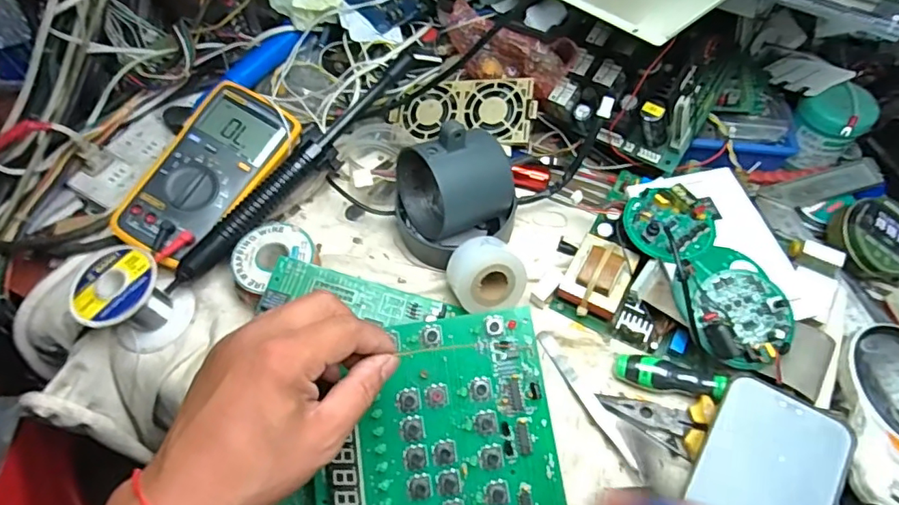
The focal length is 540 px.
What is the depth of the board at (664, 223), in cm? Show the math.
Opposite edges: (620, 218), (718, 218)
True span ≈ 8.0 cm
Span in the image = 718 − 620 = 98 px
Depth = focal length × true span ÷ span in the image = 540 × 8.0 ÷ 98 = 44.1 cm
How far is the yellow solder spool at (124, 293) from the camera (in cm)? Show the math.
Opposite edges: (77, 273), (186, 329)
True span ≈ 9.8 cm
Span in the image = √((186 − 77)² + (329 − 273)²) = 123 px
Depth = focal length × true span ÷ span in the image = 540 × 9.8 ÷ 123 = 43.0 cm
